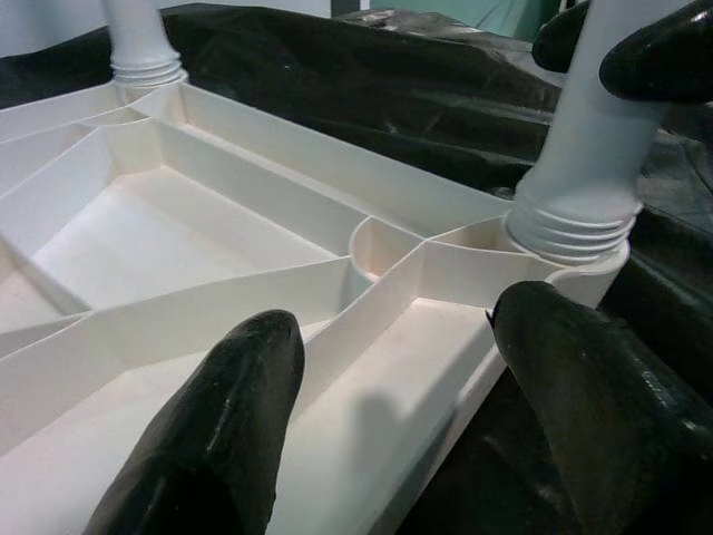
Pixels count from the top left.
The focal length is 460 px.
Operator: The point at (x=497, y=274) vs the point at (x=99, y=217): is the first one nearer the camera? (Y/N)
Robot: Y.
Operator: For this image, is the point at (x=108, y=417) less than 0.089m away from the camera? (Y/N)
Robot: N.
Operator: which of the point at (x=406, y=125) and the point at (x=425, y=223) does the camera see from farther away
Robot: The point at (x=406, y=125).
Operator: How far is the point at (x=675, y=279) from me, looking through this camera? In meters, please.
Robot: 0.228m.
